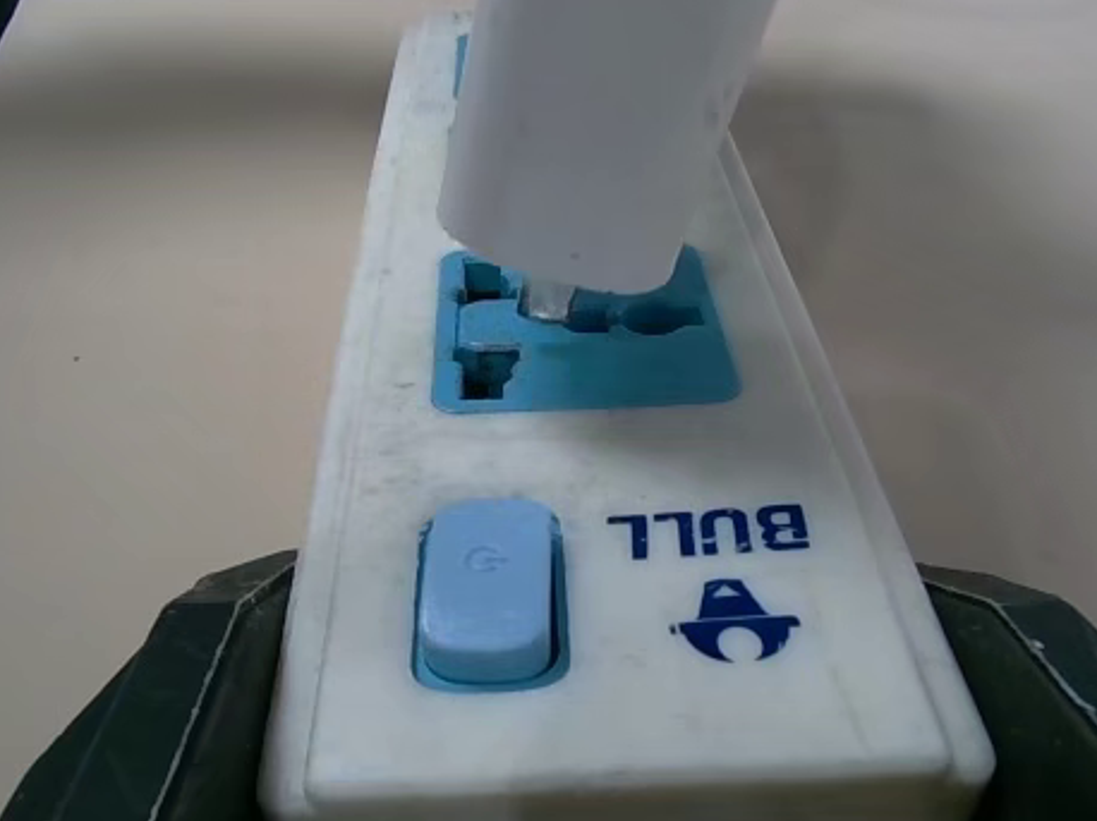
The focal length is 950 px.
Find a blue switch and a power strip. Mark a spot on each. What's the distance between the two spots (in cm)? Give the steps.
Blue switch: pixel (492, 573), depth ≈ 7.4 cm
Power strip: pixel (619, 685), depth ≈ 7.1 cm
Offset across the image ≈ 1.3 cm
Depth offset = 7.4 - 7.1 = 0.3 cm
Straight-line distance = √(offset across the image² + depth offset²) = √(1.3² + 0.3²) = 1.3 cm
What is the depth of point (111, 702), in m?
0.066
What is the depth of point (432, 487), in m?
0.084
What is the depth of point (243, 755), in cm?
6.6
